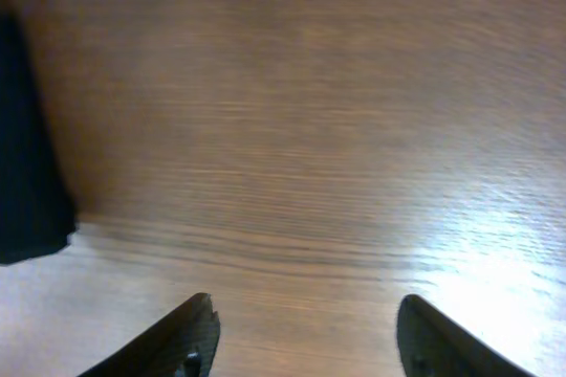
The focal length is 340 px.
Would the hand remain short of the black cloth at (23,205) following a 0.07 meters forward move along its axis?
Yes
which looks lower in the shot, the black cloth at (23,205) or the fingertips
The fingertips
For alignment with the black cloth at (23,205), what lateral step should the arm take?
0.164 meters to the left
